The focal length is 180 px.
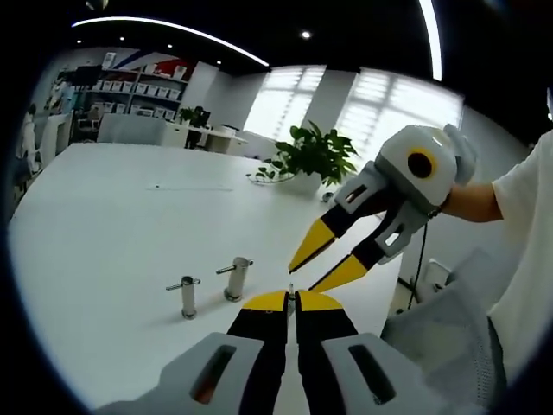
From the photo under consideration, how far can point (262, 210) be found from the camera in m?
0.537

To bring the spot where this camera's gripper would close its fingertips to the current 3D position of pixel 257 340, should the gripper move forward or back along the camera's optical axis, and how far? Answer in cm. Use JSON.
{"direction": "back", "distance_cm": 5.7}

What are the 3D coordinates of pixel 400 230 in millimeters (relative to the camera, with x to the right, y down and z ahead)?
(100, 17, 141)

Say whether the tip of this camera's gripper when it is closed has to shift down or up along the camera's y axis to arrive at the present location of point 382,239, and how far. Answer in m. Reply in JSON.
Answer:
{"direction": "up", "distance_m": 0.035}

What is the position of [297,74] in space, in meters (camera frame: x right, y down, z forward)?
(0.189, -2.845, 3.050)

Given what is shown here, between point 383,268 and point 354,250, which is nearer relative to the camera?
point 354,250

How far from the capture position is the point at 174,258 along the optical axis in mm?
237

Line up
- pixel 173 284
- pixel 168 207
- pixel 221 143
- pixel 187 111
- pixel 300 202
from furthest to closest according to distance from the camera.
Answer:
pixel 221 143 → pixel 187 111 → pixel 300 202 → pixel 168 207 → pixel 173 284

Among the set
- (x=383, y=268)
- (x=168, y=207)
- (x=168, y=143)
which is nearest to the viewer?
(x=168, y=207)

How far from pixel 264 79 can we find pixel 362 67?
2466 mm

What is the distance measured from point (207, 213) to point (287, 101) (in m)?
3.577

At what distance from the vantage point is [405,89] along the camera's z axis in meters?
1.809

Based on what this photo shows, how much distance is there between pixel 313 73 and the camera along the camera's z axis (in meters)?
2.821

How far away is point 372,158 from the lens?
2233 mm

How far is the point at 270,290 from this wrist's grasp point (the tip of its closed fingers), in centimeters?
16.6

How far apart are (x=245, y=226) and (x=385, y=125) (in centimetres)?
251.7

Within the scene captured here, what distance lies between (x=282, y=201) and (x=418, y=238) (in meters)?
2.043

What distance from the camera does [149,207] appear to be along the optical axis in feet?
1.031

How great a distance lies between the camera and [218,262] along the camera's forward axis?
0.275 m

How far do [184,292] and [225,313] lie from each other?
0.071 m

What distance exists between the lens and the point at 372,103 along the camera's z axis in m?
2.163

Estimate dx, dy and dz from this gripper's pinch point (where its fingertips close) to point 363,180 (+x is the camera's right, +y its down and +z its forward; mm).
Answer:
(66, -87, 43)

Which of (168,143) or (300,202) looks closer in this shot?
(300,202)

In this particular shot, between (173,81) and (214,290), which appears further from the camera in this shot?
(173,81)

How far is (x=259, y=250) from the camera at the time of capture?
35.2 centimetres

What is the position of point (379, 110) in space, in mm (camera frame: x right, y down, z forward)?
(1314, -1453, 2112)

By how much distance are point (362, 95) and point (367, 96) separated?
0.286 feet
